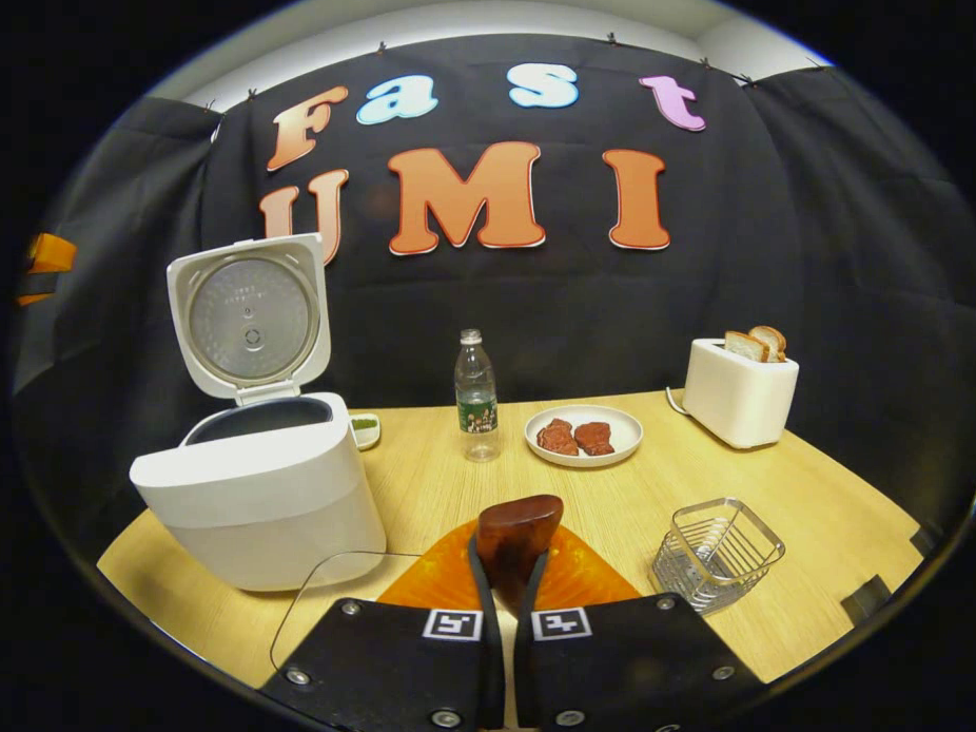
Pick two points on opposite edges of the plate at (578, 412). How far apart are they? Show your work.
Actual size ≈ 19.9 cm
Edge pixels: (525, 436), (642, 436)
Size in pixels = 642 - 525 = 117 px
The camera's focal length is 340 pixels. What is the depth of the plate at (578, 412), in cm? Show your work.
Depth = focal length · actual size / size in pixels = 340 · 19.9 / 117 = 57.8 cm
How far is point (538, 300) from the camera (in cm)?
75.8
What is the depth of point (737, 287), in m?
0.73
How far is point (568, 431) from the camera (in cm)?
57.1
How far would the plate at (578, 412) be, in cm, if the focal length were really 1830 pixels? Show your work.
Depth = focal length · actual size / size in pixels = 1830 · 19.9 / 117 = 311.3 cm
